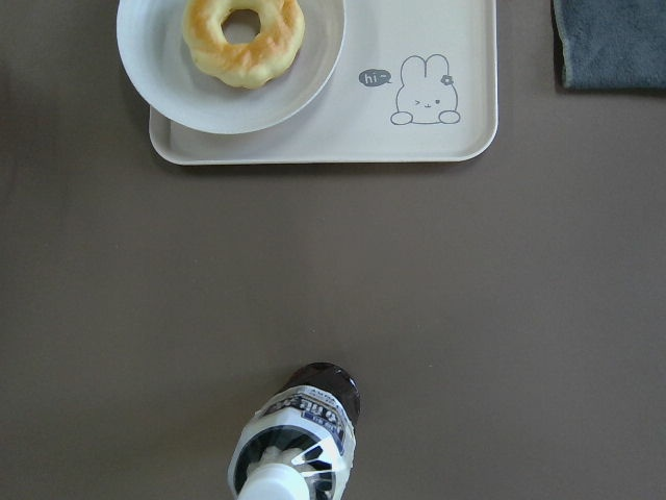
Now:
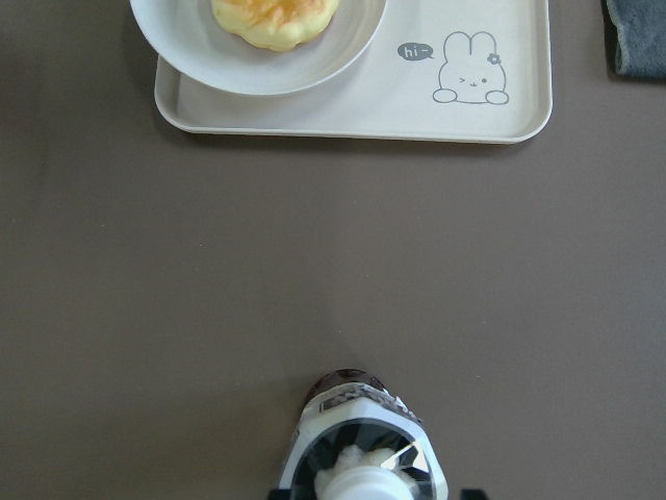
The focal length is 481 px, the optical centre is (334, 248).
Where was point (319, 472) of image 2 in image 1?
[250, 464]
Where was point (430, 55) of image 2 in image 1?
[388, 80]
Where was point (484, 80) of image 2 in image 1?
[437, 101]
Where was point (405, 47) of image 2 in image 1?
[365, 74]
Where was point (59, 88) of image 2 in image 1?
[72, 130]
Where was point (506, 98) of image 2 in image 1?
[457, 117]
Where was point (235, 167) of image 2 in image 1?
[221, 193]
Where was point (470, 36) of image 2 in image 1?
[425, 60]
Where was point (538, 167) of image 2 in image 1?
[486, 180]
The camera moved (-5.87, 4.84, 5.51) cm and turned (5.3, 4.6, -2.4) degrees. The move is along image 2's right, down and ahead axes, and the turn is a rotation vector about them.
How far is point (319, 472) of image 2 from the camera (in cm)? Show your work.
Match in image 1: (250, 464)
Lens distortion: small
Corrected for the turn = (250, 464) rotated by (-5.3, -4.6, 2.4) degrees = (194, 520)
Disparity in x = 194 - 319 = -125 px
Pixels from centre = 194 - 334 = -140 px
Depth = (focal length * move right - pixels from centre * move ahead) / disparity = (481 * (-5.87) - (-140) * 5.51) / (-125) = (-2823.47 - (-771.4)) / (-125) = -2052.07 / (-125) = 16.4 cm
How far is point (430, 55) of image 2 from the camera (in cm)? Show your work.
Match in image 1: (388, 80)
Lens distortion: small
Corrected for the turn = (388, 80) rotated by (-5.3, -4.6, 2.4) degrees = (354, 131)
Disparity in x = 354 - 430 = -76 px
Pixels from centre = 354 - 334 = 20 px
Depth = (focal length * move right - pixels from centre * move ahead) / disparity = (481 * (-5.87) - 20 * 5.51) / (-76) = (-2823.47 - 110.2) / (-76) = -2933.67 / (-76) = 38.6 cm
